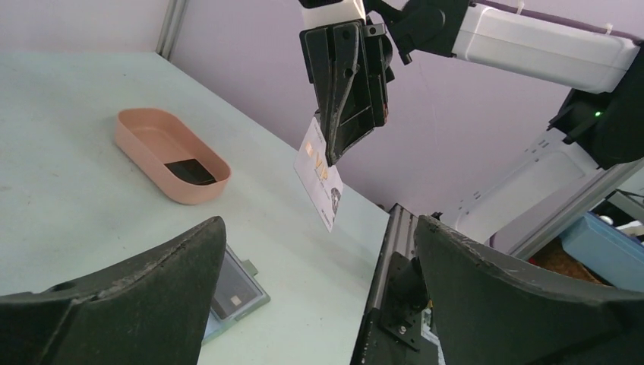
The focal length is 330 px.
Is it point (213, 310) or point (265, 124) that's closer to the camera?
point (213, 310)

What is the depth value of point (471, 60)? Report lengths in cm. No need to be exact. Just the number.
35

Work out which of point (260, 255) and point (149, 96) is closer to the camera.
point (260, 255)

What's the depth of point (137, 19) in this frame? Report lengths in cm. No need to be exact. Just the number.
71

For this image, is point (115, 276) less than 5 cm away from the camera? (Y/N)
N

